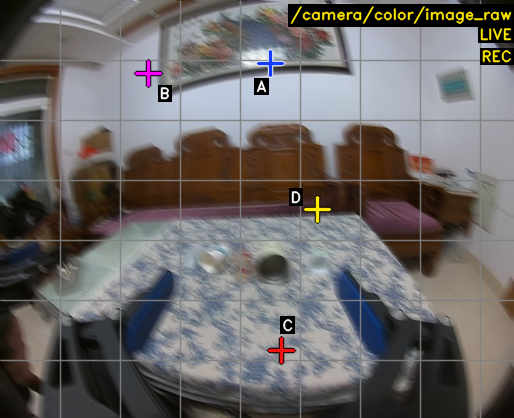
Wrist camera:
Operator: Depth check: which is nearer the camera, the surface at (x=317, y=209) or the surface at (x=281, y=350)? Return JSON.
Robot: {"estimate": "surface at (x=281, y=350)"}
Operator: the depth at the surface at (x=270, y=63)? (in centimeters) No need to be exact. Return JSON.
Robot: {"estimate_cm": 135}
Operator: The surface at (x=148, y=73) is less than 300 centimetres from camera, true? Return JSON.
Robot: {"estimate": true}
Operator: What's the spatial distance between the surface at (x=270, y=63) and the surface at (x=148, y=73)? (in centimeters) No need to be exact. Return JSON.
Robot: {"estimate_cm": 134}
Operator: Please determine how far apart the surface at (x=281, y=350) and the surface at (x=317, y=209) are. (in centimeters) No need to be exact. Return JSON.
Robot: {"estimate_cm": 116}
